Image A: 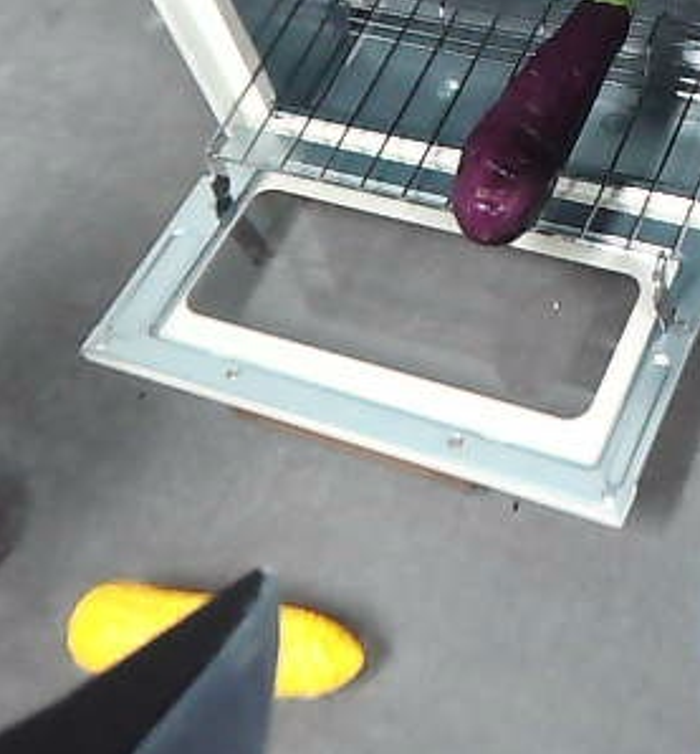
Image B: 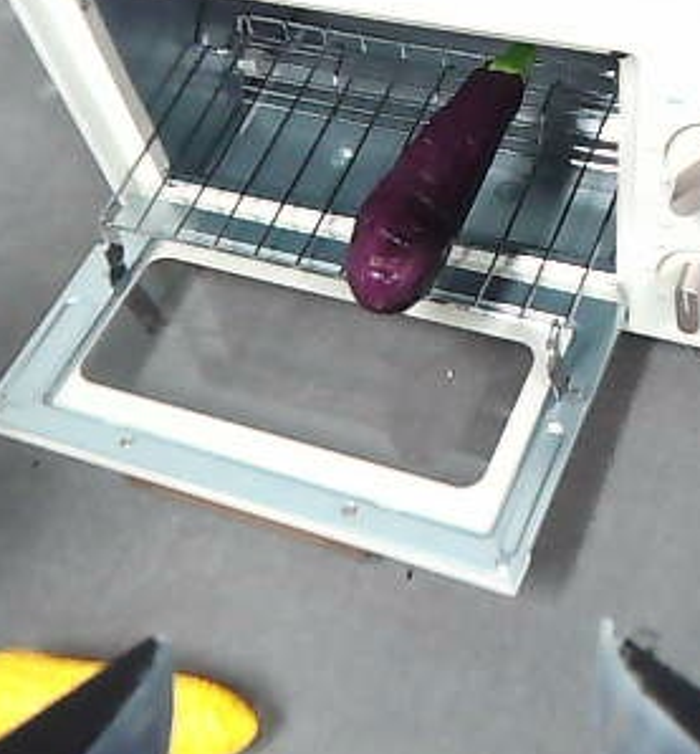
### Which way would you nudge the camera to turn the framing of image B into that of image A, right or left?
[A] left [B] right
[A]

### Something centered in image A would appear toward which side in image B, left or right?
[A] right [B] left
[B]

